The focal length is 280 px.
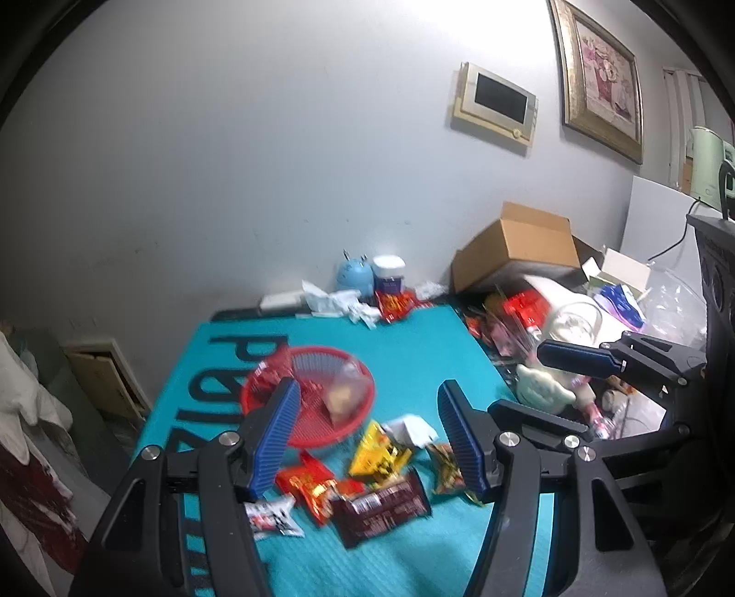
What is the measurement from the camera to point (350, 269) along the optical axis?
60.7 centimetres

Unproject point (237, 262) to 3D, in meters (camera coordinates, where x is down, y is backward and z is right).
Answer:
(-0.115, -0.618, -0.305)

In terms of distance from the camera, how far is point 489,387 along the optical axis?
16.43 inches

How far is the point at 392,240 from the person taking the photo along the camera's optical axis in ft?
2.15

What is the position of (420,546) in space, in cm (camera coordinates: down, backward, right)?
(25.4, -22.1, 5.9)

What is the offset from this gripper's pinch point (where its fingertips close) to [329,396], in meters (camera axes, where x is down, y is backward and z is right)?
(0.082, -0.241, -0.049)

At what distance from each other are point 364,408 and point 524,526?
0.30 meters

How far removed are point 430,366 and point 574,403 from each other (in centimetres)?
27.9

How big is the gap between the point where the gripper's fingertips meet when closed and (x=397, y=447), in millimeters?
227

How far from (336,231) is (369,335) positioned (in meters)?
0.25

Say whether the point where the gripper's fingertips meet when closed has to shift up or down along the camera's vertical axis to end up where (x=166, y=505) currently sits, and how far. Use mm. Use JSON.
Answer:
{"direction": "down", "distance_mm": 18}

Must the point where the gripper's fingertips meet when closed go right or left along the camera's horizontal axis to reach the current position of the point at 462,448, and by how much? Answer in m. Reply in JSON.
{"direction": "right", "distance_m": 0.033}

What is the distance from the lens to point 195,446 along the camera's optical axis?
0.32 meters

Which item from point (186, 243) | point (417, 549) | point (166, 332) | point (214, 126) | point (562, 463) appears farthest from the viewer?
point (166, 332)

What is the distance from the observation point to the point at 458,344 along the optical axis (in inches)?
20.46

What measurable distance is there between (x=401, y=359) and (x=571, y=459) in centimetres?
43.5

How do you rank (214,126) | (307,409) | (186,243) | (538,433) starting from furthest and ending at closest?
1. (186,243)
2. (214,126)
3. (307,409)
4. (538,433)

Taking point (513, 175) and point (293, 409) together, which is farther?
point (513, 175)

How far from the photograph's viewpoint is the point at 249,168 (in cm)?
51.7

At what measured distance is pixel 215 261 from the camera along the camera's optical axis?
605 millimetres

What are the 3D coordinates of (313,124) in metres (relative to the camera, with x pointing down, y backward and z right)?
(-0.391, -0.492, -0.109)

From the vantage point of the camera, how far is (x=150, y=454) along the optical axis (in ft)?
0.20

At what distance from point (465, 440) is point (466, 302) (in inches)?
24.39

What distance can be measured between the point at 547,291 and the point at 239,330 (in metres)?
0.62

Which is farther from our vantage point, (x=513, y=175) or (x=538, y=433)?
(x=513, y=175)

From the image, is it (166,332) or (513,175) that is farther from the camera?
(166,332)

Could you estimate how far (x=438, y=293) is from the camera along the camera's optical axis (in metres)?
0.66
